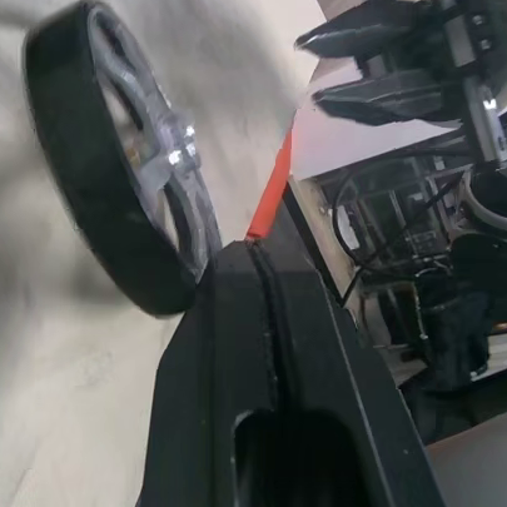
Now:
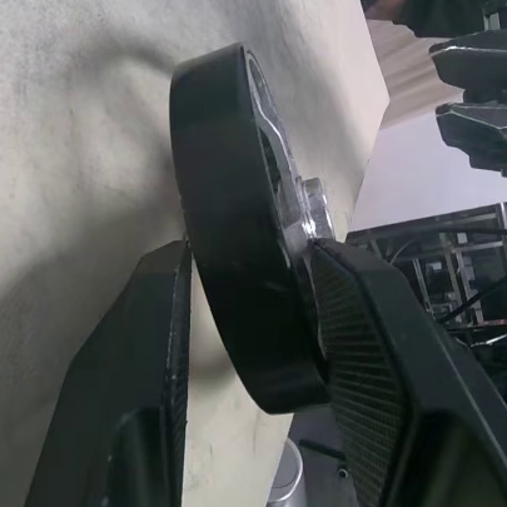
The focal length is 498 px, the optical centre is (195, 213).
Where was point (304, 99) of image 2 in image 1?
[215, 40]
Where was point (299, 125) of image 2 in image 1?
[210, 66]
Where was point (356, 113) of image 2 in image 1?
[283, 49]
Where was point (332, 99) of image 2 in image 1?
[250, 38]
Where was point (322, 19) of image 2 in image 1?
out of view
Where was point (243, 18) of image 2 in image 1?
out of view
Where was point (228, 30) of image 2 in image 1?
out of view
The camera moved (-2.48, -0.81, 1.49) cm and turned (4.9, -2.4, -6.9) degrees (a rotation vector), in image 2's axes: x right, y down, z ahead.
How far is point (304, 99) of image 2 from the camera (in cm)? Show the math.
Same point in image 1: (215, 40)
Lens distortion: small
With the camera's turn undone = (215, 40) rotated by (-4.9, 2.4, 6.9) degrees = (253, 91)
Parallax in x = 253 − 304 = -51 px
Pixels from centre = 253 − 195 = 58 px
Depth = (focal length × move right − pixels from centre × move ahead) / parallax = (498 × (-2.48) − 58 × 1.49) / (-51) = (-1235.04 − 86.42) / (-51) = -1321.46 / (-51) = 25.9 cm
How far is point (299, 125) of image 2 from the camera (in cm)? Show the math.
Same point in image 1: (210, 66)
Lens distortion: small
With the camera's turn undone = (210, 66) rotated by (-4.9, 2.4, 6.9) degrees = (245, 115)
Parallax in x = 245 − 299 = -54 px
Pixels from centre = 245 − 195 = 50 px
Depth = (focal length × move right − pixels from centre × move ahead) / parallax = (498 × (-2.48) − 50 × 1.49) / (-54) = (-1235.04 − 74.5) / (-54) = -1309.54 / (-54) = 24.3 cm
